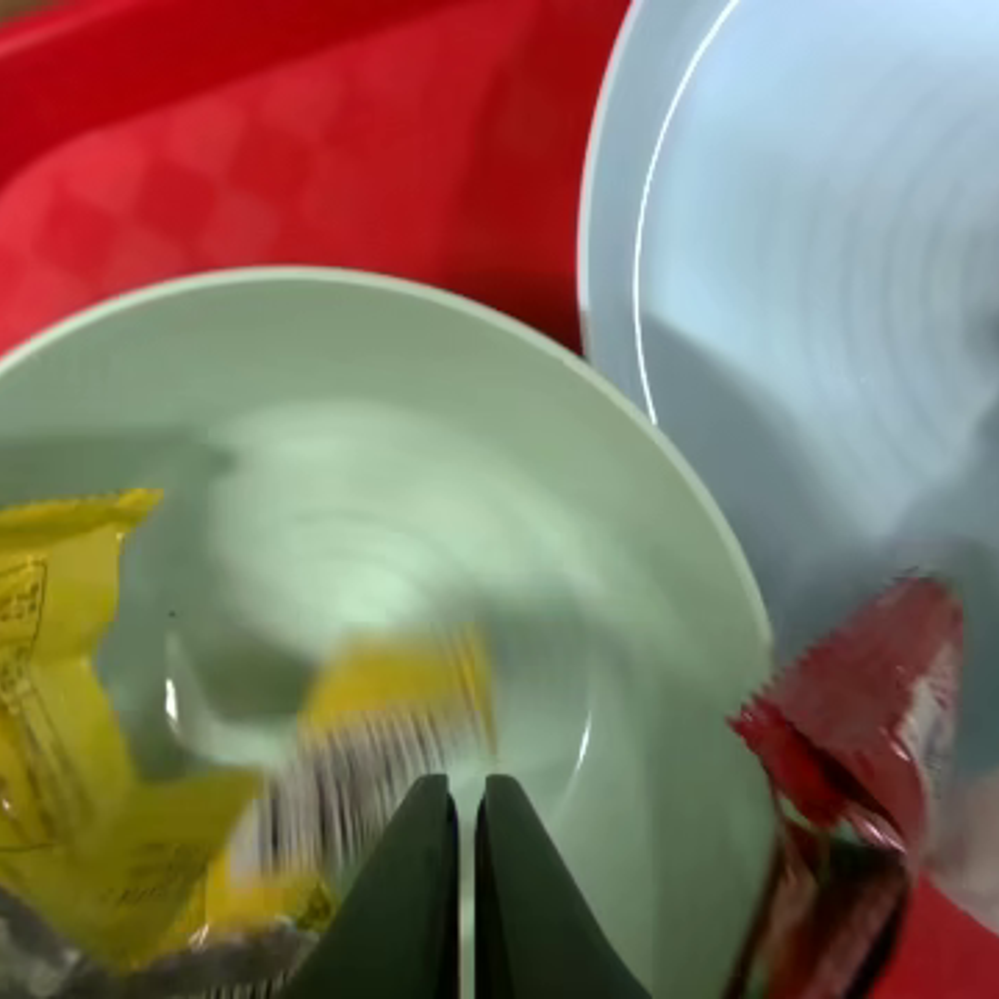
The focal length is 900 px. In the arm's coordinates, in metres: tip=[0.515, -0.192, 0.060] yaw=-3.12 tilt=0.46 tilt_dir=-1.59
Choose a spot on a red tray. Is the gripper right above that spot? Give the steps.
Red tray: at (131, 142)
Going straight down, the gripper lands at: (463, 733)
Offset right in the image ≈ -0.057 m
Offset up in the image ≈ 0.095 m
Image right, in the arm's axes = (cos(yaw), sin(yaw)) = (cos(-3.12), sin(-3.12)) = (-1.000, -0.022)
Image up, in the arm's axes = (-sin(yaw), cos(yaw)) = (0.022, -1.000)
Move = offset right × image right + offset up × image up = -0.057 × (-1.000, -0.022) + 0.095 × (0.022, -1.000) = (0.059, -0.094) m
Target = tip + move = (0.515, -0.192) + (0.059, -0.094) = (0.574, -0.286) m
Length of the move = √(0.059² + (-0.094)²) = 0.111 m
Lined up (within 0.02 m)? 0.111 ≥ 0.02, so no
